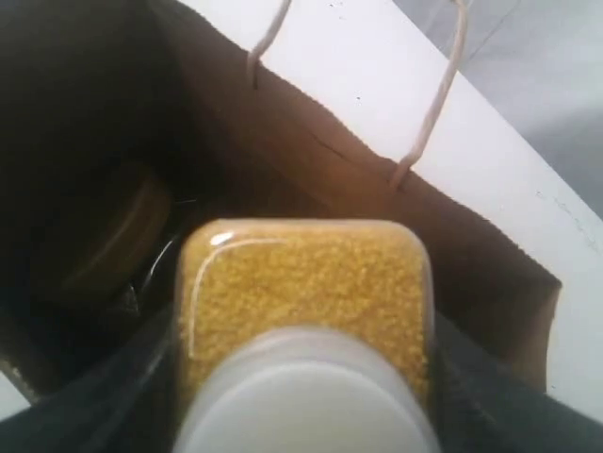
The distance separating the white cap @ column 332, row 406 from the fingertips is 5.2 centimetres.
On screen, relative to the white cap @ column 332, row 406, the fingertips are higher.
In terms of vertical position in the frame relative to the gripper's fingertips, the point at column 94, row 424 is further down.
